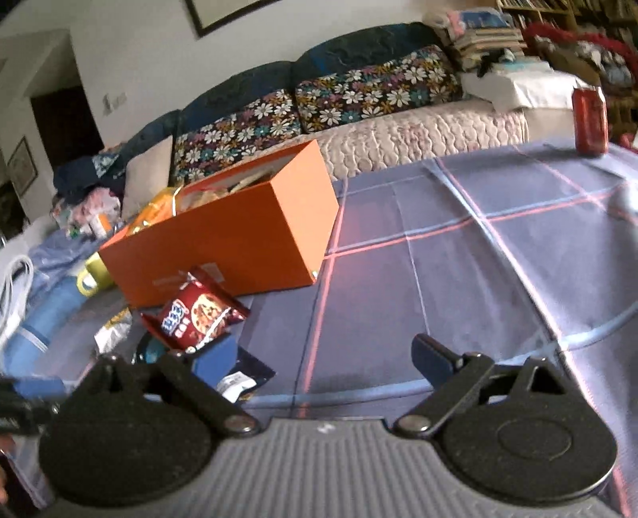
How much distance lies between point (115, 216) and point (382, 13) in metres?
1.90

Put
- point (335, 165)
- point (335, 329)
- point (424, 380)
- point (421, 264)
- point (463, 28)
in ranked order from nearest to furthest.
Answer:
point (424, 380) → point (335, 329) → point (421, 264) → point (335, 165) → point (463, 28)

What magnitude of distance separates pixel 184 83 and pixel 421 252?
1993 mm

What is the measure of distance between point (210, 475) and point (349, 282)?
22.1 cm

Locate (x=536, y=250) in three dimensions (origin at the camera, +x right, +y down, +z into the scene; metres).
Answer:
(0.172, -0.013, 0.204)

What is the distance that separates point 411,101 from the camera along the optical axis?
108.3 centimetres

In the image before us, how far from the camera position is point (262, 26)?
1311mm

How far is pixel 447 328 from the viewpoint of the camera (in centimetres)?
17.9

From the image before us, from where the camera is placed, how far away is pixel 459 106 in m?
0.88

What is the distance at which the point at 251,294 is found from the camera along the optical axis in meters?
0.29

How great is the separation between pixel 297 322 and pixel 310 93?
130.4 cm

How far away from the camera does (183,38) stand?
1.35 metres

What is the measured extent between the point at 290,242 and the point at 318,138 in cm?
90.2

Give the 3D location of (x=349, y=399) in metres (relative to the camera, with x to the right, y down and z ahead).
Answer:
(0.012, 0.078, 0.159)

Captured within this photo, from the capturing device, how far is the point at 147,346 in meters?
0.22

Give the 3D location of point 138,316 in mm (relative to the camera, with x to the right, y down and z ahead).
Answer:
(-256, 69, 337)

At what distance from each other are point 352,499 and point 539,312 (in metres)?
0.18

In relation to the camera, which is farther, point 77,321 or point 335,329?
point 77,321

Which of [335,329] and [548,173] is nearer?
[335,329]

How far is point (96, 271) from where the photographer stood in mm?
463

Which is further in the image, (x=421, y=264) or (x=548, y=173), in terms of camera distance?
(x=548, y=173)

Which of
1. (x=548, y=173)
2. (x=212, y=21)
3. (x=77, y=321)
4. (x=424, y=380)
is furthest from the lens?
(x=212, y=21)

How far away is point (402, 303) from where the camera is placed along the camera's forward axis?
0.694 feet
